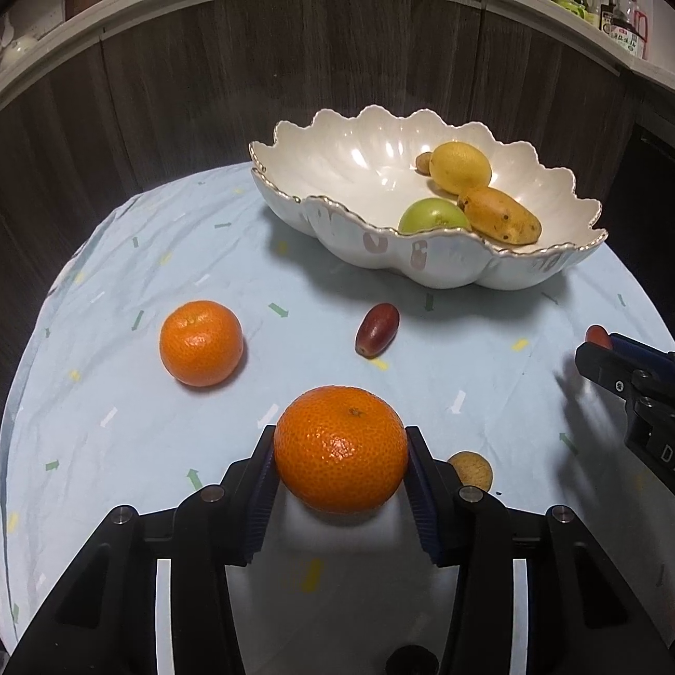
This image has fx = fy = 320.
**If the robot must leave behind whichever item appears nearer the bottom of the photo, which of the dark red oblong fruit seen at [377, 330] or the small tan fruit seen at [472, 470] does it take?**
the dark red oblong fruit

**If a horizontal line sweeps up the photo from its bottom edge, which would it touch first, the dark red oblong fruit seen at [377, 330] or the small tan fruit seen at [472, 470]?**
the small tan fruit

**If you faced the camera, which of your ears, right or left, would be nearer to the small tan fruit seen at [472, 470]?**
left

